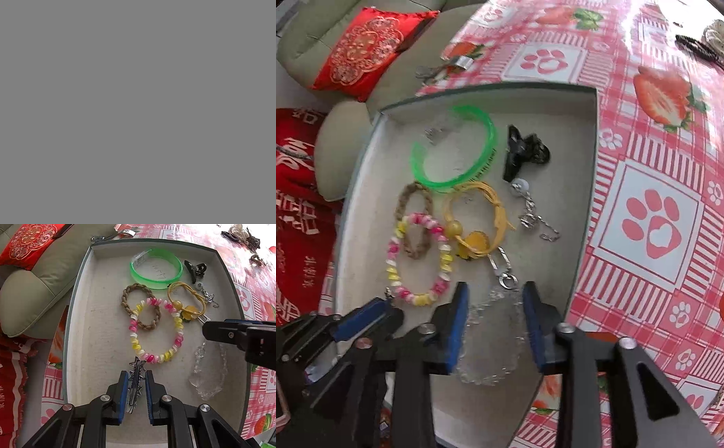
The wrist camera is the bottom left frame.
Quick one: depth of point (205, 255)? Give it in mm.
Approximately 159 mm.
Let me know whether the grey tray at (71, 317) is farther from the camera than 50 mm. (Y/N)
Y
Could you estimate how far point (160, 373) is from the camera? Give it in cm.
I'd say 13.4 cm.
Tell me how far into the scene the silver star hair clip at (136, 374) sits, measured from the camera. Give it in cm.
Close to 12.9 cm.
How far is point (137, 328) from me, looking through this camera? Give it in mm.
It's about 144 mm away.
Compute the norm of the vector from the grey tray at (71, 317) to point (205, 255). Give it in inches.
Roughly 8.9 in in a straight line.
